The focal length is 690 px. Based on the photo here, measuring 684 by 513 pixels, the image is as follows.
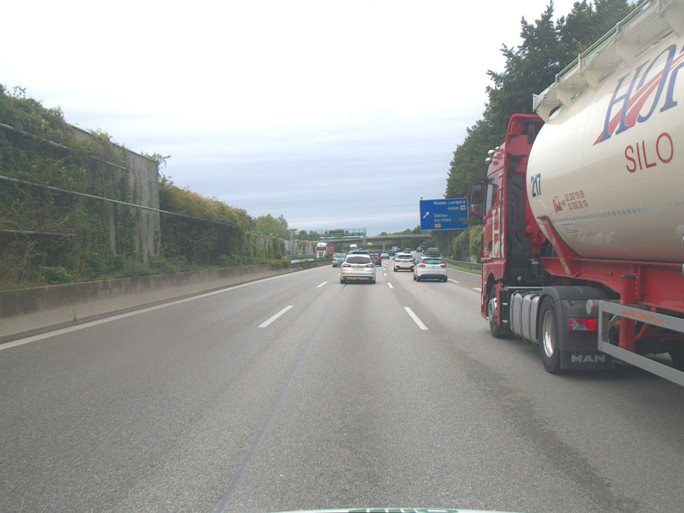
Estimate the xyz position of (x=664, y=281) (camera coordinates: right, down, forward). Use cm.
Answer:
(309, 23, 650)

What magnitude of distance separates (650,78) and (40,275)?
43.6 feet

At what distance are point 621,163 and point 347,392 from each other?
12.0 ft

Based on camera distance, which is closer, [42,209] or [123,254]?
[42,209]

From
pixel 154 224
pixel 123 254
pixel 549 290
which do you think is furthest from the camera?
pixel 154 224

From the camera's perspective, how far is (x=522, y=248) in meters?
11.0

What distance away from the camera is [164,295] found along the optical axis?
72.1 feet

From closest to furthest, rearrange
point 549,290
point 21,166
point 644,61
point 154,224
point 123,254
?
point 644,61 → point 549,290 → point 21,166 → point 123,254 → point 154,224

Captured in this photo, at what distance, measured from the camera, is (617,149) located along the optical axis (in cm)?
665

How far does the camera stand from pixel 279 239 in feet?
185

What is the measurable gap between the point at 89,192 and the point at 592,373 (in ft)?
49.7

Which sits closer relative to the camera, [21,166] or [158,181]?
[21,166]

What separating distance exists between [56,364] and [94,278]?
26.7 feet

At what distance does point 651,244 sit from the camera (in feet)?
22.8

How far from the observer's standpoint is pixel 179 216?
89.5ft

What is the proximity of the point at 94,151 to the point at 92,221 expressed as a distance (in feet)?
5.74

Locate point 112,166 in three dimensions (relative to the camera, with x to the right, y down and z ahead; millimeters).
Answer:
(-6633, -2468, 20181)

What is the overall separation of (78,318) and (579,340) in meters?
11.1

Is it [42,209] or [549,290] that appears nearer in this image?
[549,290]

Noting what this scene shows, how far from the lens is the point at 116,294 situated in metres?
18.1

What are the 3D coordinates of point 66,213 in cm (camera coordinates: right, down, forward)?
(-686, -101, 1745)

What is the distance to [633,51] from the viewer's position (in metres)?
7.03

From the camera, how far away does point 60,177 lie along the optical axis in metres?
16.0
